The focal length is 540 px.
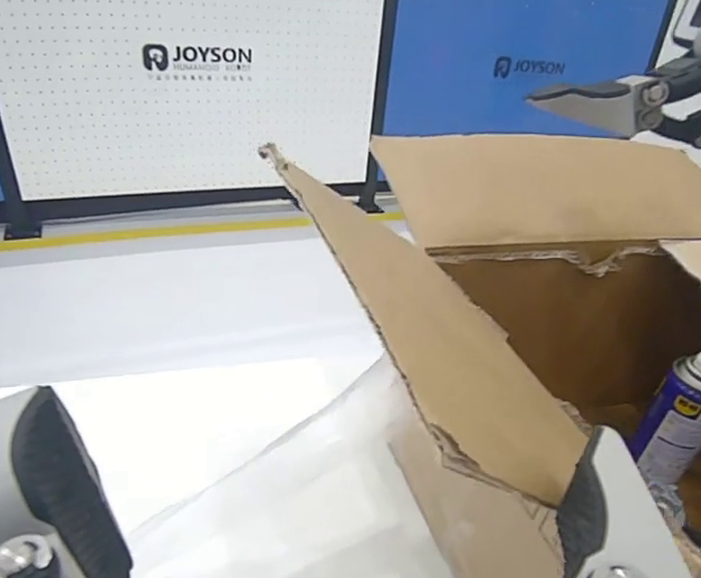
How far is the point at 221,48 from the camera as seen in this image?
83.54 inches

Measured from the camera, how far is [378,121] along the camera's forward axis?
8.156 ft

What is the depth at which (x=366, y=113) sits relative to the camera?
2.442 metres

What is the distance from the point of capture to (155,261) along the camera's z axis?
197.1 centimetres

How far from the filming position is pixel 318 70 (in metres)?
2.297

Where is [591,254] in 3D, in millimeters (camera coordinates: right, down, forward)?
(166, -22, 388)

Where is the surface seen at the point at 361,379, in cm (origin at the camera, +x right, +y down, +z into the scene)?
(1.1, 8.1, 47.8)

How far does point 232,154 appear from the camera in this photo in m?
2.297

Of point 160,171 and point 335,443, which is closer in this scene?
point 335,443

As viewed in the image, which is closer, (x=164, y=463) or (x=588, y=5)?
(x=164, y=463)

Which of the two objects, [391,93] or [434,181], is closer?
[434,181]

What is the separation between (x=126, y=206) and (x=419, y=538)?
85.23 inches

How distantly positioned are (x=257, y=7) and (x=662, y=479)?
215.0cm

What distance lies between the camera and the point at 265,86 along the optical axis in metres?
2.239

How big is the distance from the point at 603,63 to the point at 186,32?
1914mm

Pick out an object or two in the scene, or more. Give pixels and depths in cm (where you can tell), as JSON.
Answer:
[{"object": "cardboard box", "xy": [451, 339]}, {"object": "blue spray can", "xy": [693, 404], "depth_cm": 35.2}]

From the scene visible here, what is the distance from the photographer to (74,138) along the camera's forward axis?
2034mm

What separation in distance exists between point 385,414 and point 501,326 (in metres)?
0.120
